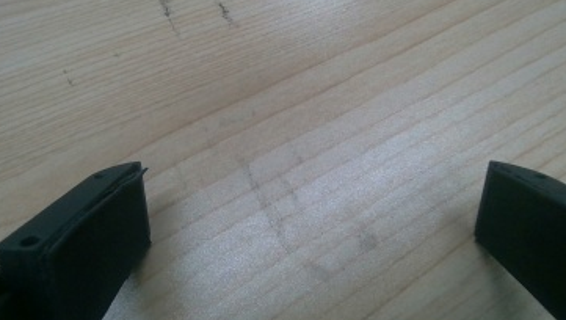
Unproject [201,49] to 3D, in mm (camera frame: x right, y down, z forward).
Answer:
(-31, -42, 127)

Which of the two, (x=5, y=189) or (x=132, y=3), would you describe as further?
(x=132, y=3)

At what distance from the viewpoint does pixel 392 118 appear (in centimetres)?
11.5

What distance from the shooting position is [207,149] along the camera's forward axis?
0.359 feet

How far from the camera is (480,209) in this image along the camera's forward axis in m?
0.088

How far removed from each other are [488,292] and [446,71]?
0.245 ft

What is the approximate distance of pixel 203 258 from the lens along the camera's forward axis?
0.095 m

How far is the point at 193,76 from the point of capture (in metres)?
0.122

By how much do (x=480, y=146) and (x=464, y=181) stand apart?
14mm

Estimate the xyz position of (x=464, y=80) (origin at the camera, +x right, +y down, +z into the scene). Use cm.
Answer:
(6.5, -2.8, 12.2)

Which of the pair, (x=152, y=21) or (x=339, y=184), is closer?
(x=339, y=184)

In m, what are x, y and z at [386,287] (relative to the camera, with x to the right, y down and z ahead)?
(0.028, 0.034, 0.092)

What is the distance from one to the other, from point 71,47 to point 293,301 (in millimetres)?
122

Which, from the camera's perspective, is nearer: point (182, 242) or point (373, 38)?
point (182, 242)

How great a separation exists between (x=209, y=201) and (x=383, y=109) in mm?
65

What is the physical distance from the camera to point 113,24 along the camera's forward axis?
133mm

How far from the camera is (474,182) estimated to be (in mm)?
105

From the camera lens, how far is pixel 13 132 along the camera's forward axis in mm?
111

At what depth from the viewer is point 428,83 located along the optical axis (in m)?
0.121

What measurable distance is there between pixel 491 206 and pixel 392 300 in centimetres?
3.4
